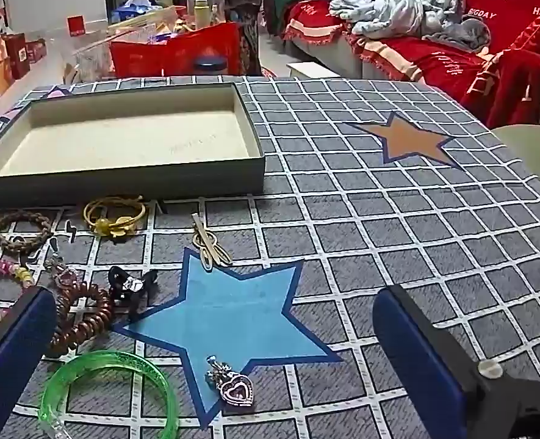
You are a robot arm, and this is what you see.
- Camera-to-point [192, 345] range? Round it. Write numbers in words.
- Twenty-one centimetres.
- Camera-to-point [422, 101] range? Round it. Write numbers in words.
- Fifty-eight centimetres.
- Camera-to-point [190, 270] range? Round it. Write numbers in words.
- Twenty-six centimetres.
